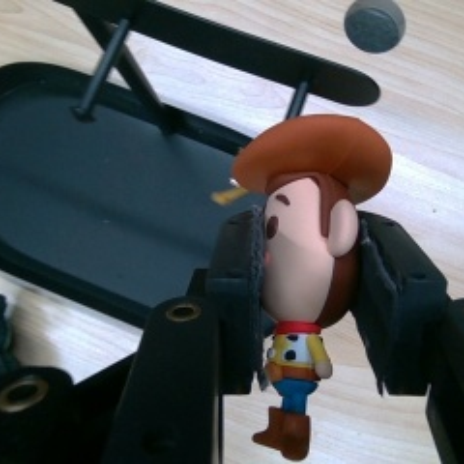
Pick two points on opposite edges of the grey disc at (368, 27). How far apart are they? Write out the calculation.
Actual size ≈ 4.6 cm
Edges: (345, 27), (405, 27)
Size in pixels = 405 - 345 = 60 px
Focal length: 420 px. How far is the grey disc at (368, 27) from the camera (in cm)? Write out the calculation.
Depth = focal length × actual size / size in pixels = 420 × 4.6 / 60 = 32.2 cm
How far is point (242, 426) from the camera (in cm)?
31.3
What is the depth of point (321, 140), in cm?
9.3
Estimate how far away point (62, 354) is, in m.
0.32
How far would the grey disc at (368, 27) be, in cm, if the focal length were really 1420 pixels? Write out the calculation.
Depth = focal length × actual size / size in pixels = 1420 × 4.6 / 60 = 108.9 cm
